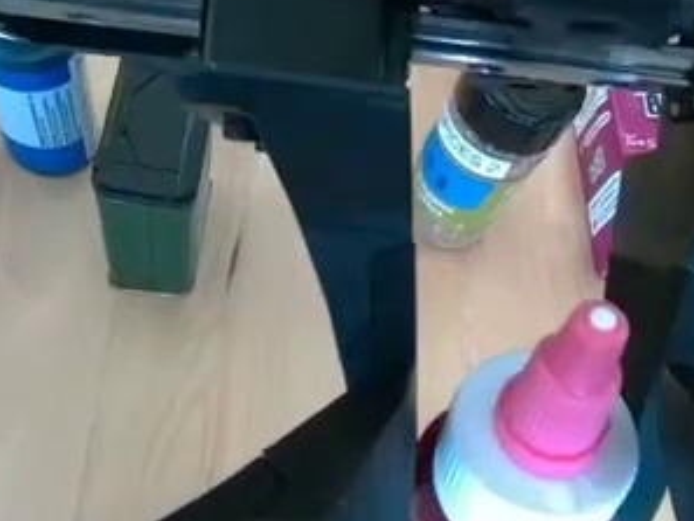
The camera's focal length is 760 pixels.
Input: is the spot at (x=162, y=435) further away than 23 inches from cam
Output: No.
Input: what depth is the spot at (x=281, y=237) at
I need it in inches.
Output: 13.3 inches from the camera.
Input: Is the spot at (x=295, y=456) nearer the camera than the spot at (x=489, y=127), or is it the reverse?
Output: That's the spot at (x=295, y=456).
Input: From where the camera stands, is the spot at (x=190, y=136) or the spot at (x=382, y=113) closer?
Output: The spot at (x=382, y=113) is closer to the camera.
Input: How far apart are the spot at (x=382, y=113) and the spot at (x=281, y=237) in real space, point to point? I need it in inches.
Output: About 9.6 inches.
